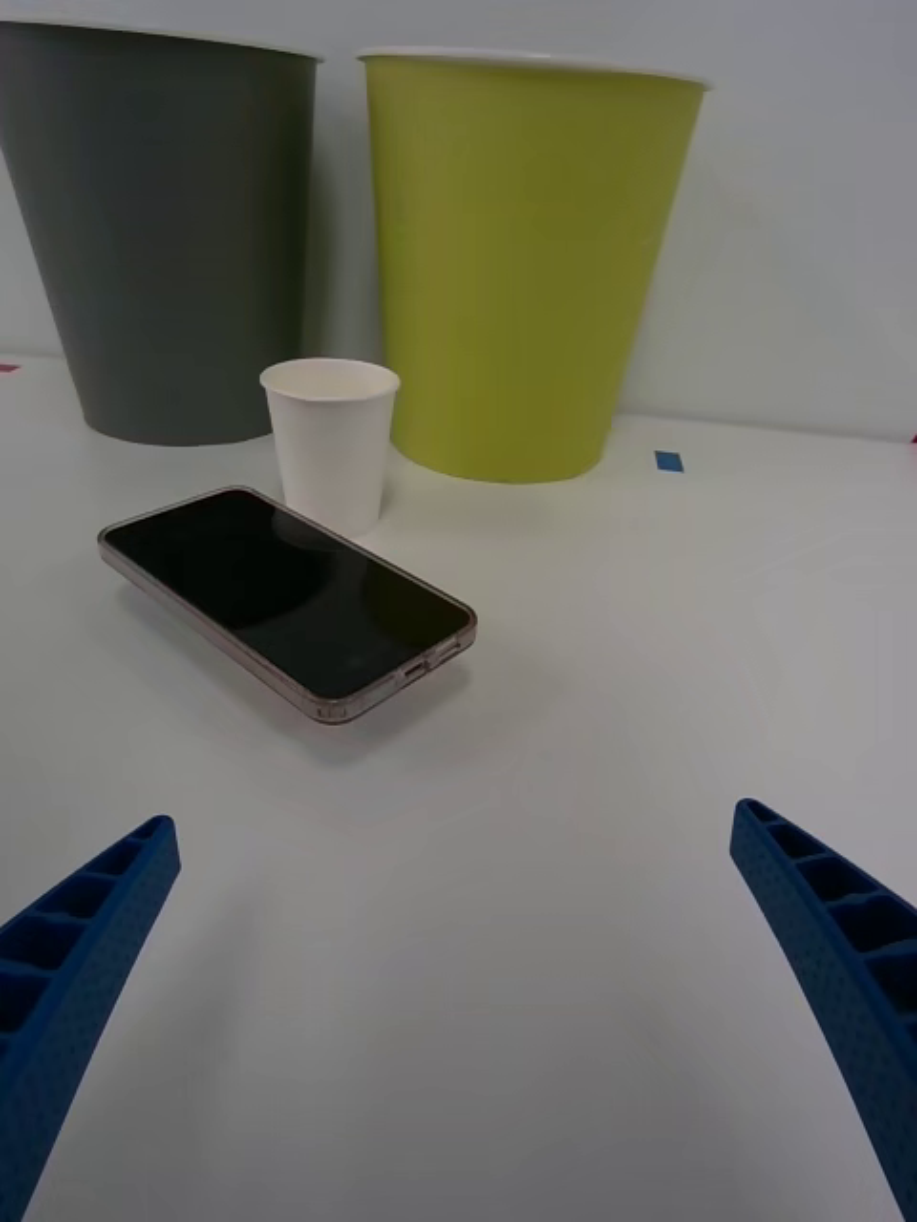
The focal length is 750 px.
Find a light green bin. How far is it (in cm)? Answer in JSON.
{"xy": [516, 270], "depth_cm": 41.6}
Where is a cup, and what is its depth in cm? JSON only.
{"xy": [327, 440], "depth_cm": 37.4}
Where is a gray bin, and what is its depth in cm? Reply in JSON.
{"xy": [163, 231], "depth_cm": 43.2}
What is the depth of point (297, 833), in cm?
24.5
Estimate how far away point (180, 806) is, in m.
0.251
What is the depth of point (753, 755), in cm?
29.3
